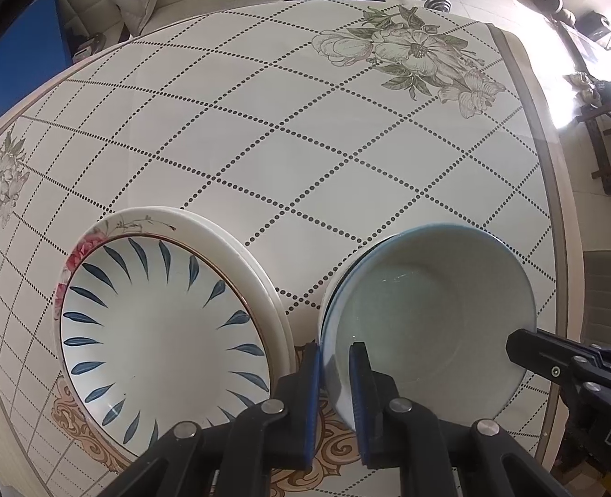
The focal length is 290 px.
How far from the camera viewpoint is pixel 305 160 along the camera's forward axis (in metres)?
0.212

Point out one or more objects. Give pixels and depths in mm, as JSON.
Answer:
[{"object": "table", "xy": [329, 155], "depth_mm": 212}]

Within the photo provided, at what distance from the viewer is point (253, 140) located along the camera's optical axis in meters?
0.212

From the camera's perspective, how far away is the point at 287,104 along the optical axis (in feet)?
0.699

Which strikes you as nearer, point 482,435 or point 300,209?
point 482,435

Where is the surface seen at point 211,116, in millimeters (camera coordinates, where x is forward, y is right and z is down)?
(212, -80, -111)

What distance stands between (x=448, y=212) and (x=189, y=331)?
8.66 inches

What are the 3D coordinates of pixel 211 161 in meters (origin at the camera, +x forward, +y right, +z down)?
(0.211, -0.075, -0.070)

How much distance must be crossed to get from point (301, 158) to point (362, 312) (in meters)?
0.124

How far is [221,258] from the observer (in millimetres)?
163

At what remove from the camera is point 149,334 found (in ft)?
0.604

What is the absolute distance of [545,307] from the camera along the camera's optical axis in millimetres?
210

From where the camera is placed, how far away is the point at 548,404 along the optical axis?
206 mm

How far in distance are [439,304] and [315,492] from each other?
219mm

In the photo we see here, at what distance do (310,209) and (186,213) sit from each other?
0.089 m

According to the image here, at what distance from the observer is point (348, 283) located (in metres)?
0.113

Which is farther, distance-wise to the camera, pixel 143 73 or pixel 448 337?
pixel 143 73

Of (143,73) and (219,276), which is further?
(143,73)
